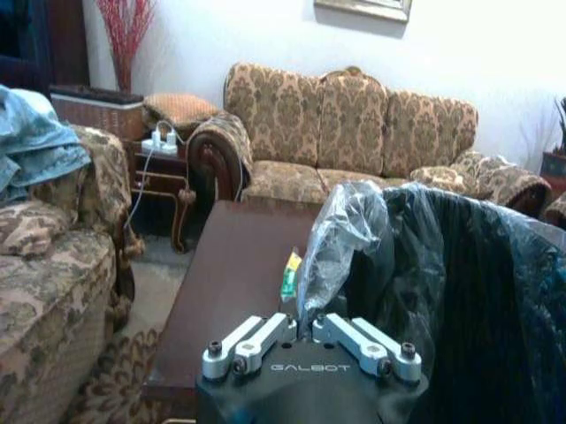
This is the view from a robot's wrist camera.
Quick one: how much further out is the surface at 370,147 than the black bin seen at 478,301? In meters, please. Format: JSON Answer: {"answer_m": 2.04}
Which of the surface at 302,59 and the surface at 84,120 is the camera farther from? Format: JSON Answer: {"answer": "surface at 302,59"}
From where this photo was taken, how far away is the surface at 139,162? In meters, please. Format: JSON Answer: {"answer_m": 1.73}
Of the surface at 272,225 and the surface at 34,372, which one is farther from the camera? Format: JSON Answer: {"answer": "surface at 272,225"}
How far away does the surface at 395,68 sit from the point where this was shot? In meters, please. Format: JSON Answer: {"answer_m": 2.48}
What distance is there between the black bin seen at 478,301 and the surface at 84,120? In meters, please. Format: JSON Answer: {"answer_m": 2.01}
